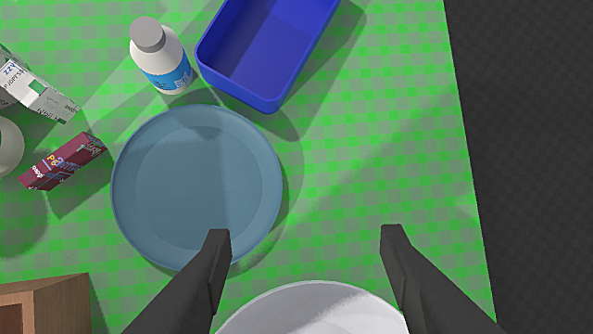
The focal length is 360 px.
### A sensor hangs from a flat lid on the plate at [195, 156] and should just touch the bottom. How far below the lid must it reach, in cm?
Roughly 1.3cm

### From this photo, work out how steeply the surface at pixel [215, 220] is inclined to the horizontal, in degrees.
Roughly 0°

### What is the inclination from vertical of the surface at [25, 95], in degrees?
Roughly 90°

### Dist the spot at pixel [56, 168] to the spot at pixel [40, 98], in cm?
Roughly 7.1cm

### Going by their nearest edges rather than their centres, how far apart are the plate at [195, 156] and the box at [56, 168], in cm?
Roughly 2.0cm

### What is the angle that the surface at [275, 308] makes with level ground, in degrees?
Roughly 32°

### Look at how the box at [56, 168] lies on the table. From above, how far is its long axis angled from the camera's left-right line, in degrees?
Roughly 40°

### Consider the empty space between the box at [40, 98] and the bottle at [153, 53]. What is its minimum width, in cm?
Roughly 8.4cm

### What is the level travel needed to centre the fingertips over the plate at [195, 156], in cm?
Roughly 9.6cm

